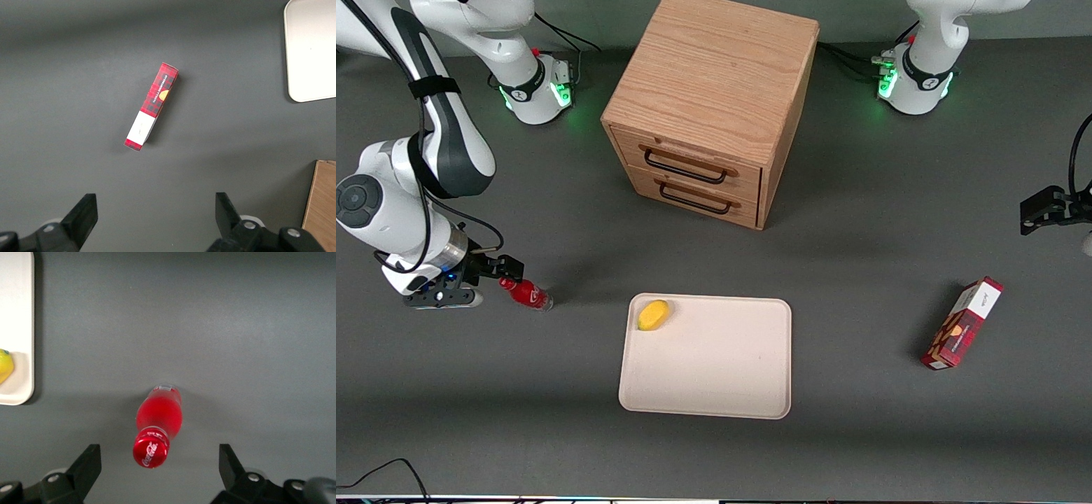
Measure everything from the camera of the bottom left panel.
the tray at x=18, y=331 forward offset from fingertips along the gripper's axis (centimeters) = 18.3
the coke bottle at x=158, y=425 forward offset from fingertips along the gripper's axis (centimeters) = 2.0
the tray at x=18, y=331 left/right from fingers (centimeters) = left by 23.7
